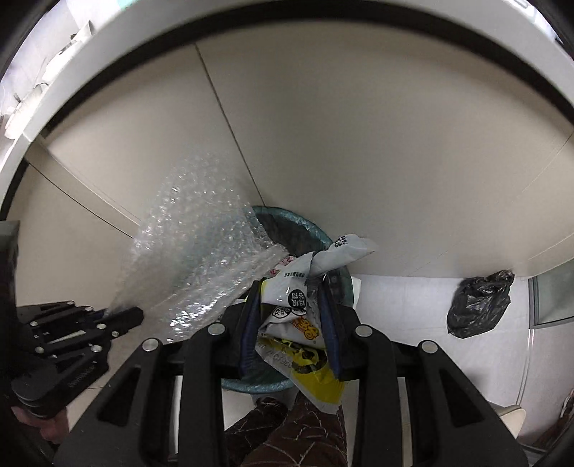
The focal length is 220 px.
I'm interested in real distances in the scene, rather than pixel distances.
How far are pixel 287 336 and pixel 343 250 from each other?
0.052 meters

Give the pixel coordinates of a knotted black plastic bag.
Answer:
[478,305]

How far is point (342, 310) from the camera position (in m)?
0.089

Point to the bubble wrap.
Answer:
(200, 258)

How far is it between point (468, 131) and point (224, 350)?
238 mm

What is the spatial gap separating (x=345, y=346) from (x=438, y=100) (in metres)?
0.183

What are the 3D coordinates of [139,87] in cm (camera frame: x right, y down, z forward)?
(-14.7, -14.1, 13.9)

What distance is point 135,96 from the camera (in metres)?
0.148

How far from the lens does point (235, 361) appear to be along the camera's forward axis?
62 mm

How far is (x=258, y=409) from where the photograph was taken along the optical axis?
20.49 inches

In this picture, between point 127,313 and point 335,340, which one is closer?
point 335,340

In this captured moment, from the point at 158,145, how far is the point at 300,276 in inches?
9.71

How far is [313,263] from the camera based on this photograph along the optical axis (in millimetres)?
113

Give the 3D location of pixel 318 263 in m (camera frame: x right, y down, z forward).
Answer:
(0.013, 0.015, 0.112)

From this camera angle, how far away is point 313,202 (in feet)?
1.038

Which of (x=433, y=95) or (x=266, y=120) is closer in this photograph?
(x=433, y=95)

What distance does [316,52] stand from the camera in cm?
11.5

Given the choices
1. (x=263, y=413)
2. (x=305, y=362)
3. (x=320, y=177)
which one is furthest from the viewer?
(x=263, y=413)

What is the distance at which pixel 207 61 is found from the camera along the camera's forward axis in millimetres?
126
